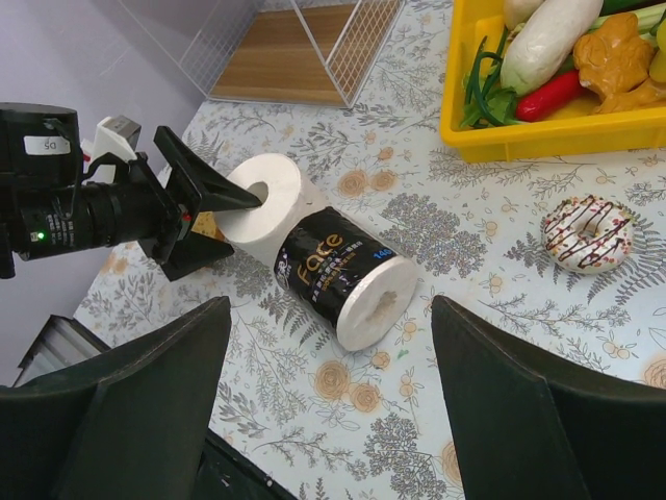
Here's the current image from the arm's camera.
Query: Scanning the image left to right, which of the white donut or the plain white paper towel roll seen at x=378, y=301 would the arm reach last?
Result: The white donut
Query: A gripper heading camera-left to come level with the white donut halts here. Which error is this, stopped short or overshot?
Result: Overshot
